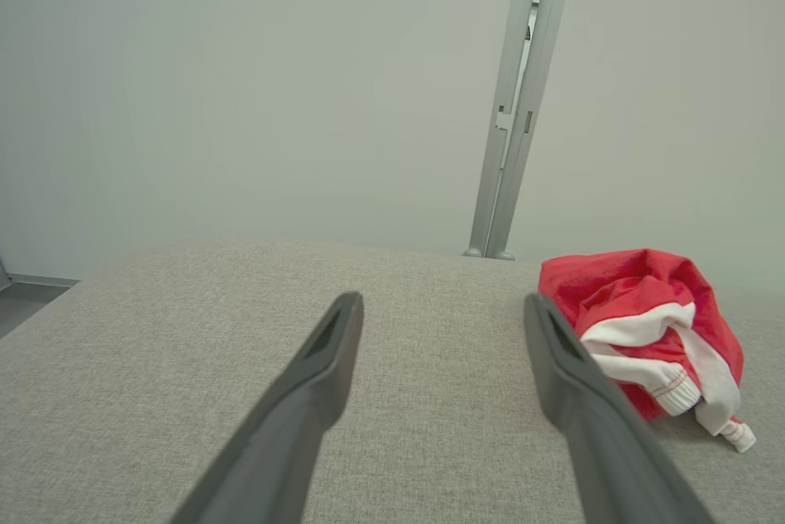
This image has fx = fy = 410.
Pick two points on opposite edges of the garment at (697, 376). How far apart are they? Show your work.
Physical size ≈ 15.4 cm
Opposite edges: (597, 254), (753, 444)
Size in the image = sqrt((753 - 597)^2 + (444 - 254)^2) = 246 px
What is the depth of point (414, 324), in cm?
32.8
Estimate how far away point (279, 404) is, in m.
0.07
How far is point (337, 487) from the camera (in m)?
0.21
